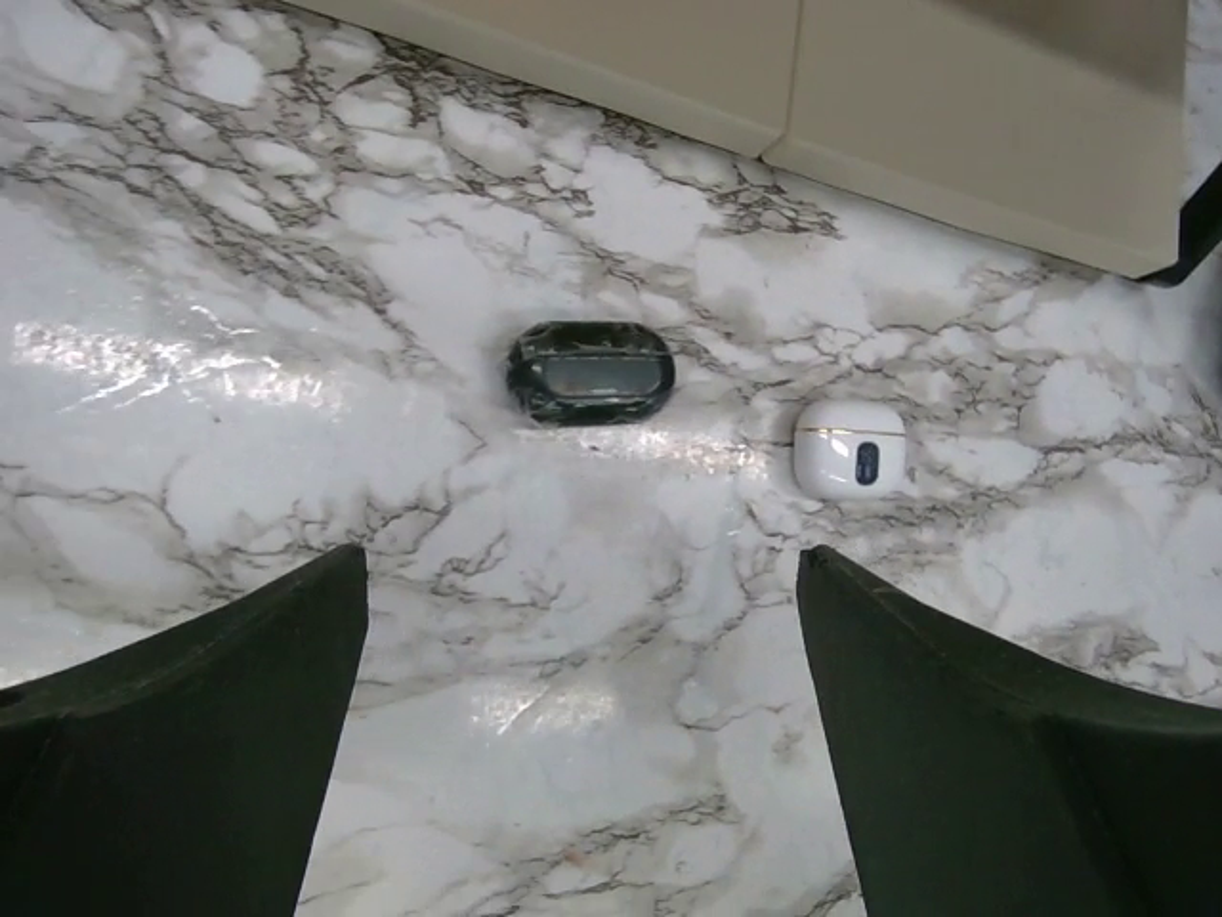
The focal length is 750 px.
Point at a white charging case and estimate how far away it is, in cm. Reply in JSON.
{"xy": [850, 444], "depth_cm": 32.0}
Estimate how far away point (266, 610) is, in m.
0.106
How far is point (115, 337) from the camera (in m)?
0.244
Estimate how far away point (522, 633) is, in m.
0.294
